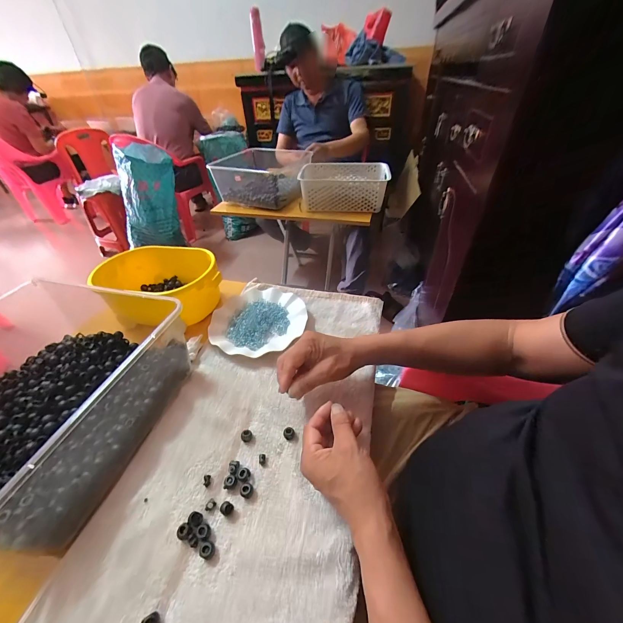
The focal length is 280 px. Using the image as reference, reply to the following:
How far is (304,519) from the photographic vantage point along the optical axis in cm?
31.5

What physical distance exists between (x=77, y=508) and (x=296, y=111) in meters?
1.78

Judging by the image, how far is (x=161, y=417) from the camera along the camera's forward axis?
1.354 feet

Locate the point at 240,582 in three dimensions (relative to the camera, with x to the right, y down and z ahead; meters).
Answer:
(-0.072, 0.273, 0.280)

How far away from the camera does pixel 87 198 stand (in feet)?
5.23

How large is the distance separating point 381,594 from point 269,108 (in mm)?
2083

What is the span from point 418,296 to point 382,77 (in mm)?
1159

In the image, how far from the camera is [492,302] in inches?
27.84

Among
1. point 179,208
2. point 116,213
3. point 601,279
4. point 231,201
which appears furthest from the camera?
point 179,208

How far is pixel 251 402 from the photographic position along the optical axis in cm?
42.9

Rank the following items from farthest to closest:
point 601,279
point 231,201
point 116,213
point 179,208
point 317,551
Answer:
point 179,208 → point 116,213 → point 231,201 → point 601,279 → point 317,551

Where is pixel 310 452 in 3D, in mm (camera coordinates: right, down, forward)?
(-2, 159, 314)

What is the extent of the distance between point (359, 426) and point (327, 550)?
0.13m

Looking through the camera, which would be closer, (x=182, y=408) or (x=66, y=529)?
(x=66, y=529)

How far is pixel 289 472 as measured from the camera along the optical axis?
35.2 centimetres

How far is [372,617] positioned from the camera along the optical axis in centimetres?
22.5

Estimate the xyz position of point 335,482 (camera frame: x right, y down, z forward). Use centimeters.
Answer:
(2.4, 17.2, 28.1)

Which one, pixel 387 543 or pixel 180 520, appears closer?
pixel 387 543

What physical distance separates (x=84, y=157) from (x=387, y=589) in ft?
9.08

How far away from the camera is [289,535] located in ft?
1.00

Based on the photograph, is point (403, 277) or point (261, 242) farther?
point (261, 242)

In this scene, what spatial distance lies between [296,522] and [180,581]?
126mm

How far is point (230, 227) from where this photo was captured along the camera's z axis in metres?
1.91
